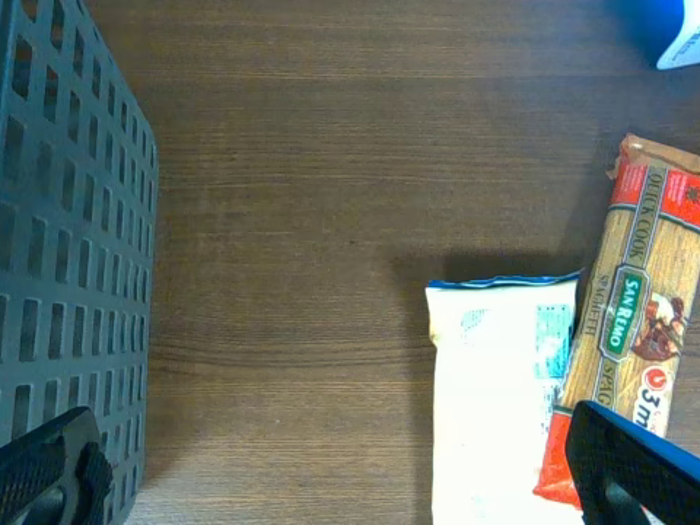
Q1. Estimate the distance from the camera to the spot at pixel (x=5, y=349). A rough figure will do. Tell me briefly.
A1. Depth: 19cm.

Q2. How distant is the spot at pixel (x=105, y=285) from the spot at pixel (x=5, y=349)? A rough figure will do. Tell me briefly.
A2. Around 12cm, point to point.

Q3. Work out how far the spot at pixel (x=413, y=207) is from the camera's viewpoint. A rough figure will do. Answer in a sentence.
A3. The depth is 44cm.

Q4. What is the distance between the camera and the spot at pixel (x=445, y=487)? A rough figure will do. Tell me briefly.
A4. Around 38cm.

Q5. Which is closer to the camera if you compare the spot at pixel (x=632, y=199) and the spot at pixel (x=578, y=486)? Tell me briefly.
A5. The spot at pixel (x=578, y=486), it seems.

